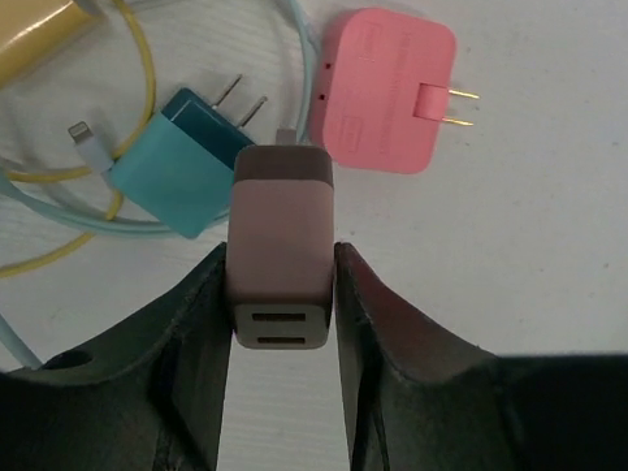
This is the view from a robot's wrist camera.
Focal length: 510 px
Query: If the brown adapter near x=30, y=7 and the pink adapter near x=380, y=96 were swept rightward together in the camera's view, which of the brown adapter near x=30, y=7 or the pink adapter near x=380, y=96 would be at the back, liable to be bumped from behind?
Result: The brown adapter.
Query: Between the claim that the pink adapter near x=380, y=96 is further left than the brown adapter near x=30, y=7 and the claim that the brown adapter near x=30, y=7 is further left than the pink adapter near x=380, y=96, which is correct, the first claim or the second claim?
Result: The second claim.
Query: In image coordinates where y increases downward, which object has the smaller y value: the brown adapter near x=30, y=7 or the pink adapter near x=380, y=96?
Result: The brown adapter.
